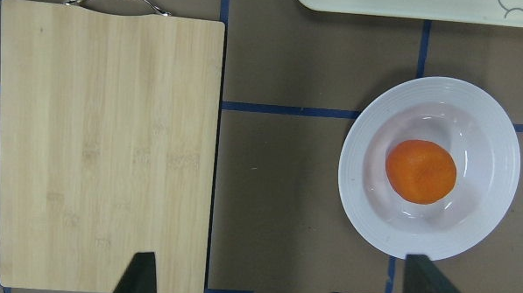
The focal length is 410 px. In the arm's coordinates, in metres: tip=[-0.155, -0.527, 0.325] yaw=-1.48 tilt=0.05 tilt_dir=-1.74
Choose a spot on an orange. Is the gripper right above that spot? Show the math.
Orange: at (420, 168)
Going straight down, the gripper lands at: (243, 137)
Offset right in the image ≈ 0.194 m
Offset up in the image ≈ -0.029 m
Image right, in the arm's axes = (cos(yaw), sin(yaw)) = (cos(-1.48), sin(-1.48)) = (0.091, -0.996)
Image up, in the arm's axes = (-sin(yaw), cos(yaw)) = (0.996, 0.091)
Move = offset right × image right + offset up × image up = 0.194 × (0.091, -0.996) + (-0.029) × (0.996, 0.091) = (-0.011, -0.196) m
Target = tip + move = (-0.155, -0.527) + (-0.011, -0.196) = (-0.166, -0.723) m
Distance to move = √((-0.011)² + (-0.196)²) = 0.196 m
Lined up (within 0.02 m)? 0.196 ≥ 0.02, so no
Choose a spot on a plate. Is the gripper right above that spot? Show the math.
Plate: at (446, 111)
Going straight down, the gripper lands at: (243, 137)
Offset right in the image ≈ 0.242 m
Offset up in the image ≈ 0.030 m
Image right, in the arm's axes = (cos(yaw), sin(yaw)) = (cos(-1.48), sin(-1.48)) = (0.091, -0.996)
Image up, in the arm's axes = (-sin(yaw), cos(yaw)) = (0.996, 0.091)
Move = offset right × image right + offset up × image up = 0.242 × (0.091, -0.996) + 0.030 × (0.996, 0.091) = (0.052, -0.238) m
Target = tip + move = (-0.155, -0.527) + (0.052, -0.238) = (-0.103, -0.765) m
Distance to move = √(0.052² + (-0.238)²) = 0.244 m
Lined up (within 0.02 m)? 0.244 ≥ 0.02, so no
